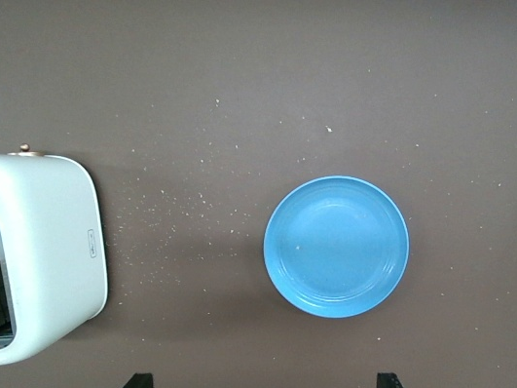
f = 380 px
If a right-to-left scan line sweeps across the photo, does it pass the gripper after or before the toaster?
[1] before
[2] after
[1]
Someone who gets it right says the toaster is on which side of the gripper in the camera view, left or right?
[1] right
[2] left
[2]
